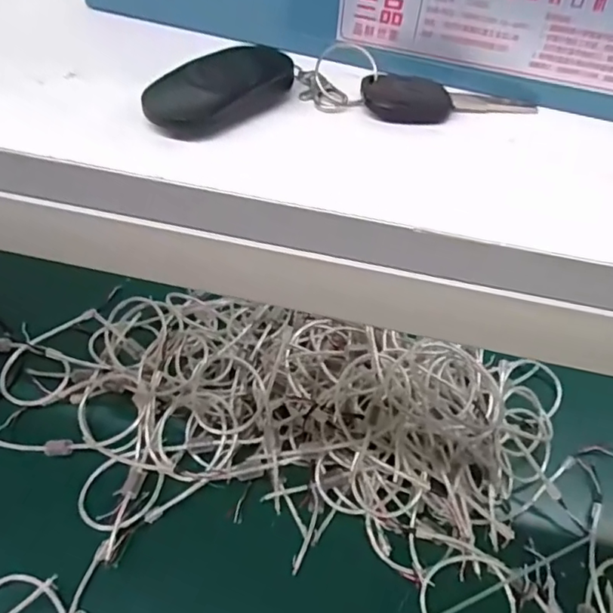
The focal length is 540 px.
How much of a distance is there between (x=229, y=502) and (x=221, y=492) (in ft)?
0.041

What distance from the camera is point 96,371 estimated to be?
23.67 inches

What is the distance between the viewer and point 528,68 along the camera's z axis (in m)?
0.223

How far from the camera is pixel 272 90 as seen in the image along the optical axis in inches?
8.42

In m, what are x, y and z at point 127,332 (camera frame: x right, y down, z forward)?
(-0.218, 0.032, 0.655)

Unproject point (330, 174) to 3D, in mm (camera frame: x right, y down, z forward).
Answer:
(10, -54, 219)

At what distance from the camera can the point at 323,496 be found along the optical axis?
52.9 cm

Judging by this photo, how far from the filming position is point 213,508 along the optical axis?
0.527 metres

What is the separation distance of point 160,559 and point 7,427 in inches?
8.54

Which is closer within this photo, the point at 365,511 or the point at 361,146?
the point at 361,146

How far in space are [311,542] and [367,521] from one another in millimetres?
58

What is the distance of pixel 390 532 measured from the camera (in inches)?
20.41

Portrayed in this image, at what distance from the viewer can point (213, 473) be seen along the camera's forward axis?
1.738 ft

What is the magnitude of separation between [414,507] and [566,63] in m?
0.423

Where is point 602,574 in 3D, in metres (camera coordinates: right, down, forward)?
(0.277, 0.252, 0.507)

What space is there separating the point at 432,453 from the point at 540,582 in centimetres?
15.2

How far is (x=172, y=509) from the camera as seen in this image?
1.703 ft

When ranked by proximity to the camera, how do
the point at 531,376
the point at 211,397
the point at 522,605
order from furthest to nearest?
the point at 531,376, the point at 211,397, the point at 522,605

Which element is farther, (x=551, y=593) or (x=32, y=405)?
(x=32, y=405)

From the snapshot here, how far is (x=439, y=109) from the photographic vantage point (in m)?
0.217

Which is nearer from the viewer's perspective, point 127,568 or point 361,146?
point 361,146

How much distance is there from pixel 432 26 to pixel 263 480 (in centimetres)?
44.7

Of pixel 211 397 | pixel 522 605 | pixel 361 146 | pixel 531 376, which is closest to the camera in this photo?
pixel 361 146
